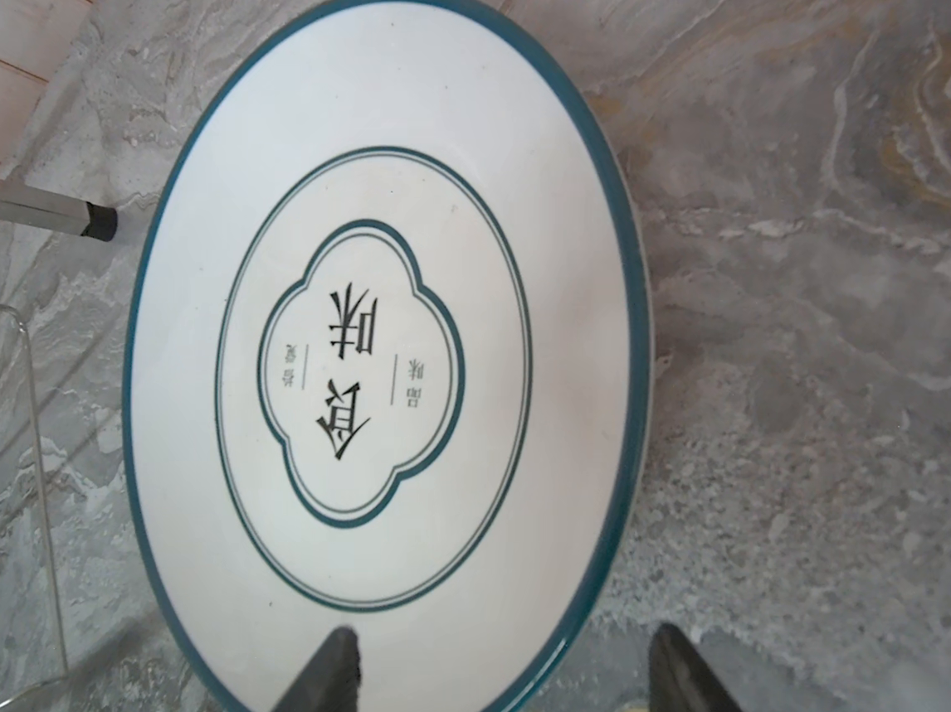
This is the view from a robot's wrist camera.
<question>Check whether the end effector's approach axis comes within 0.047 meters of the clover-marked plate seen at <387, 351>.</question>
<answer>Yes</answer>
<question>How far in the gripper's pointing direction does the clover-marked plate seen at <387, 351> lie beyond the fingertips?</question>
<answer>~91 millimeters</answer>
